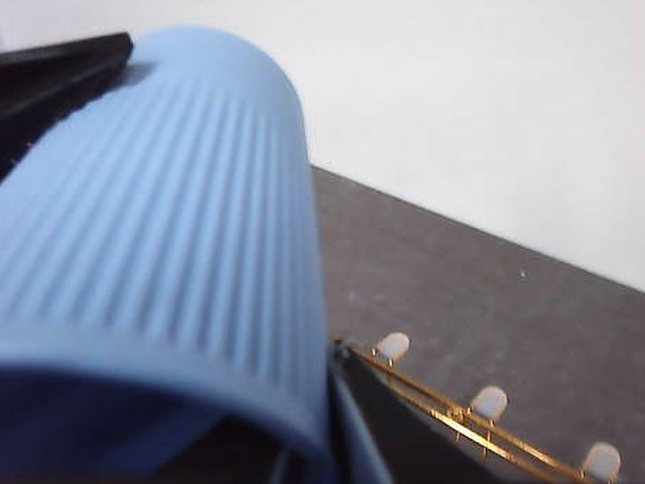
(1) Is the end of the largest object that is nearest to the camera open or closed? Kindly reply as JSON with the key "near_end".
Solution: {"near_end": "open"}
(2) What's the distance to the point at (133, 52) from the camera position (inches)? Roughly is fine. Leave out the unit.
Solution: 7
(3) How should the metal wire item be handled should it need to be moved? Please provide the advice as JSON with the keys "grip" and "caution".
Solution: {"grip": "Grasp the wires gently and lift slowly.", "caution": "Avoid squeezing hard, as the thin wires may bend."}
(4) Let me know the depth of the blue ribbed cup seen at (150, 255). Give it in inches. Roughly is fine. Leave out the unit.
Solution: 4
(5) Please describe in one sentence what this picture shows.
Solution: A light blue, ribbed, cup-like object is seen close up between dark gripper fingers, with a gold-coloured wire item with white tips on a dark grey surface and a pale background beyond.
